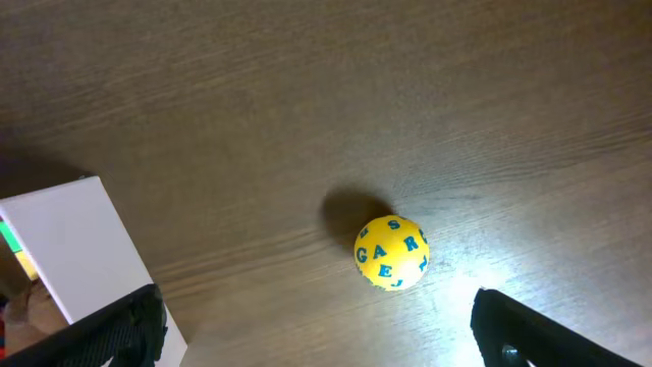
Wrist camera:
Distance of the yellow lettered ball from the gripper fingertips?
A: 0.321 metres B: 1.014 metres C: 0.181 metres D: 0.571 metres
C
